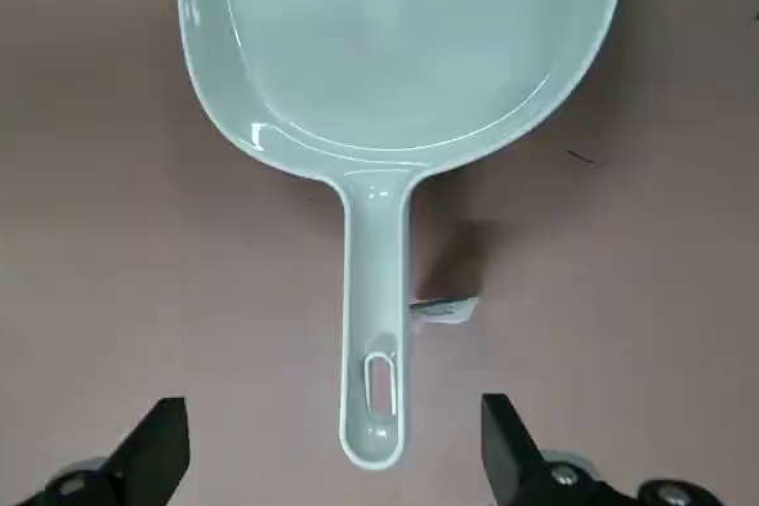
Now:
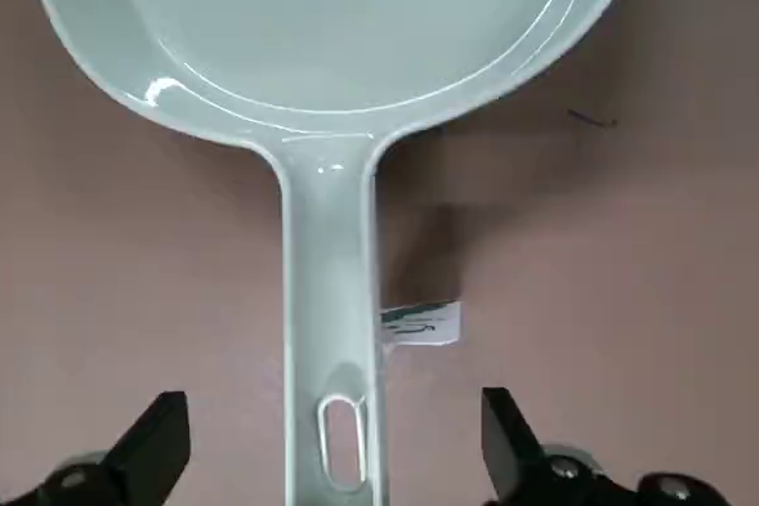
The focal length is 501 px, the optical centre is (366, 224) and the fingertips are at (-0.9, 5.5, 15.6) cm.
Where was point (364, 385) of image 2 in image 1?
[396, 347]
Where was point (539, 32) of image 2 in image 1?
[536, 98]
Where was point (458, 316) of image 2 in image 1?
[473, 305]
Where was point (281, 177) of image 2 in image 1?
[344, 200]
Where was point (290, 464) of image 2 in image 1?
[344, 398]
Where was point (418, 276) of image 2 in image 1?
[448, 275]
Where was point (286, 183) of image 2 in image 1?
[347, 205]
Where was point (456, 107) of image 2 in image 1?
[472, 152]
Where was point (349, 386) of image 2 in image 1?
[387, 348]
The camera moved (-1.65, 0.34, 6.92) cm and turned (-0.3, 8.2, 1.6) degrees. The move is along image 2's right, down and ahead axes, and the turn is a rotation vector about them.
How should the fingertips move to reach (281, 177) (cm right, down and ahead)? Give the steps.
In image 1: (344, 200)
Lens distortion: small
With the camera's turn undone = (344, 200) rotated by (0.3, -8.2, -1.6) degrees = (270, 199)
Shift in y = 199 - 177 = 22 px
Pixels from centre = 199 - 224 = -25 px
Depth = (focal length * move down - pixels from centre * move ahead) / shift = (501 * 0.34 - (-25) * 6.92) / 22 = (170.34 - (-173)) / 22 = 343.34 / 22 = 15.6 cm
Right of the camera = (x - centre x) * depth / focal length = (281 - 366) * 15.6 / 501 = -2.6 cm
Down from the camera = (y - centre y) * depth / focal length = (177 - 224) * 15.6 / 501 = -1.5 cm
Offset = (right, down, depth) - fingertips = (-2.6, -1.5, 15.6) - (-0.9, 5.5, 15.6) = (-1.7, -7.0, 0.0) cm
Between the fingers? no
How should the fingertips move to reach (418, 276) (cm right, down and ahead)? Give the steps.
In image 1: (448, 275)
Lens distortion: small
With the camera's turn undone = (448, 275) rotated by (0.3, -8.2, -1.6) degrees = (377, 270)
Shift in x = 377 - 418 = -41 px
Pixels from centre = 377 - 366 = 11 px
Depth = (focal length * move right - pixels from centre * move ahead) / shift = (501 * (-1.65) - 11 * 6.92) / (-41) = (-826.65 - 76.12) / (-41) = -902.77 / (-41) = 22.0 cm
Right of the camera = (x - centre x) * depth / focal length = (418 - 366) * 22.0 / 501 = 2.3 cm
Down from the camera = (y - centre y) * depth / focal length = (276 - 224) * 22.0 / 501 = 2.3 cm
Offset = (right, down, depth) - fingertips = (2.3, 2.3, 22.0) - (-0.9, 5.5, 15.6) = (3.2, -3.2, 6.4) cm
Between the fingers? no
